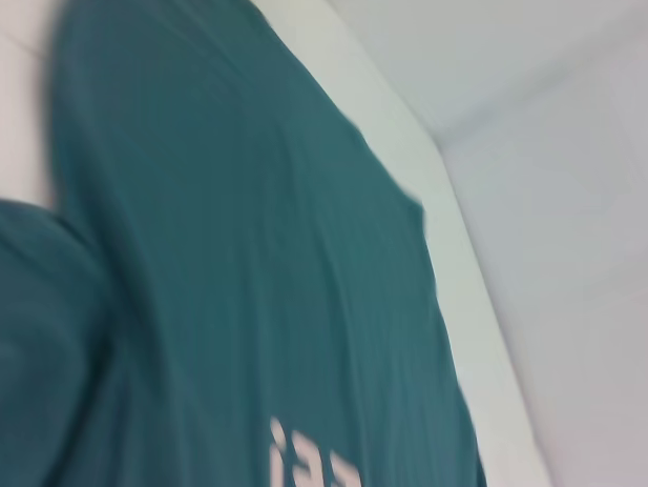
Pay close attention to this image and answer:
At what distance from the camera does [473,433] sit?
0.675 meters

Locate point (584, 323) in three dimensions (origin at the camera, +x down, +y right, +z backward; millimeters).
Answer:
(124, 402, -1002)

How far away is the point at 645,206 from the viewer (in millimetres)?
1021

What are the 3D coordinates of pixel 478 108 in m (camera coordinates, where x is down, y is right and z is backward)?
(-0.251, 0.287, -1.205)

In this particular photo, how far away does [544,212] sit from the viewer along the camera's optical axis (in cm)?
110.9

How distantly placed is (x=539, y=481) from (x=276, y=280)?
1.928 feet

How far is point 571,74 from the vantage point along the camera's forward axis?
3.844 ft

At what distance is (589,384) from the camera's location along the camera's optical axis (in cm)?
96.1

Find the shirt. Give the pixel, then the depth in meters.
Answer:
(249, 257), 0.431 meters

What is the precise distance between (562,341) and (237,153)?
0.715m

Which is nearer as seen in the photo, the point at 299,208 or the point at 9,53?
the point at 9,53

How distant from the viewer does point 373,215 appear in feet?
2.334

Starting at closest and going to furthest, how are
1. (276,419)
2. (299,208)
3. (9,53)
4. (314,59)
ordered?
1. (9,53)
2. (276,419)
3. (299,208)
4. (314,59)

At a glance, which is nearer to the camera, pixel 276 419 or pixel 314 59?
pixel 276 419

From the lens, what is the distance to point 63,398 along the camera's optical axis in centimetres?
23.5

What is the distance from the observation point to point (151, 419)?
278 millimetres

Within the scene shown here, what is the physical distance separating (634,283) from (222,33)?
0.742 metres

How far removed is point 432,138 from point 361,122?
435 millimetres
